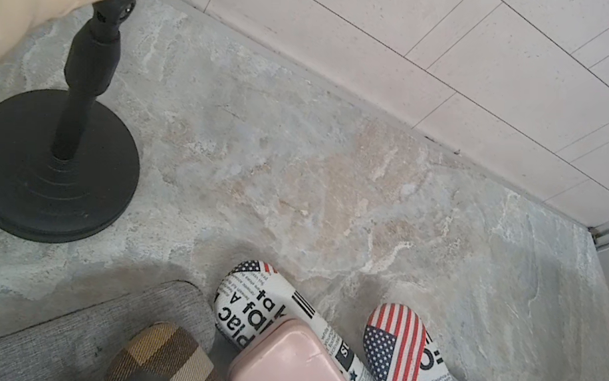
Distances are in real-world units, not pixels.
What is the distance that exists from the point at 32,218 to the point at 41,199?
13mm

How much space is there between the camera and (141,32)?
418 millimetres

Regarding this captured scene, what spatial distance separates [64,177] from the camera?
321mm

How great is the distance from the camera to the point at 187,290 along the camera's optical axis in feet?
1.09

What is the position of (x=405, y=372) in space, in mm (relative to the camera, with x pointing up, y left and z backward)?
(-135, -82, -375)

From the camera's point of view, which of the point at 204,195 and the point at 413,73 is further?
the point at 413,73

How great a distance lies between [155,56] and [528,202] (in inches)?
22.59

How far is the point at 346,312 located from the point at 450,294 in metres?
0.15

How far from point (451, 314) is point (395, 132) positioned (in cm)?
21.4

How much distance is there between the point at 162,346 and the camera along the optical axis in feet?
0.91

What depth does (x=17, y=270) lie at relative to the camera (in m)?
0.30

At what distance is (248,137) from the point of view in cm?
44.1

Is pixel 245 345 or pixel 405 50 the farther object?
pixel 405 50

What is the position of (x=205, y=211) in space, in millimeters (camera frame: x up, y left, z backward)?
(-15, 84, -389)

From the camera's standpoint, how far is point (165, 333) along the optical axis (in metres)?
0.28

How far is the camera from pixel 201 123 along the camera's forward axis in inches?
16.39

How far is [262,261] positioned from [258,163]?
0.347 ft

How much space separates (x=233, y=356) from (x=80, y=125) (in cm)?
19.4

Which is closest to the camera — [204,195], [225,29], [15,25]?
[15,25]

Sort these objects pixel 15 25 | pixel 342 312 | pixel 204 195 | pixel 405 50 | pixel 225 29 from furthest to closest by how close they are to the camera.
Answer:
pixel 405 50 > pixel 225 29 > pixel 342 312 > pixel 204 195 > pixel 15 25

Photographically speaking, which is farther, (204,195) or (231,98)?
(231,98)

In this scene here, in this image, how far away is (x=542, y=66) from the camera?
522 mm

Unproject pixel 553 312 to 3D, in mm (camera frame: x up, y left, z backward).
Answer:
(-151, -335, -609)
